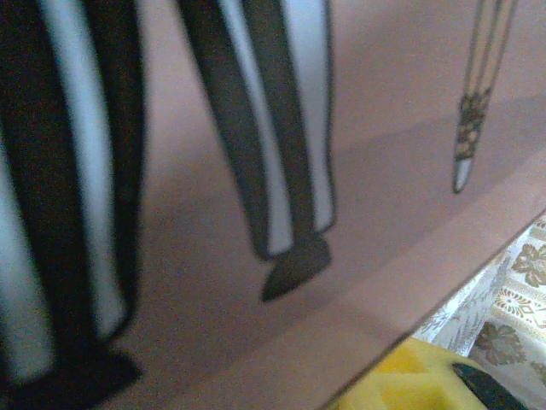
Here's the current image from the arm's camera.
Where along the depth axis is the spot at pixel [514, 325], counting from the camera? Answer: Maybe 0.518 meters.
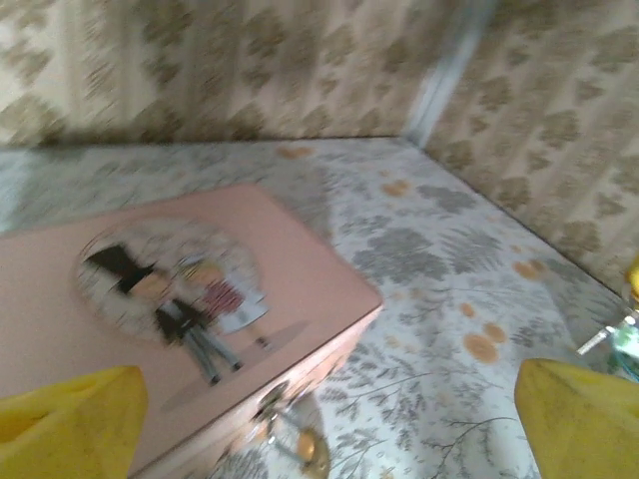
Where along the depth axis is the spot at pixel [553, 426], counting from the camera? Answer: Maybe 0.079 meters.
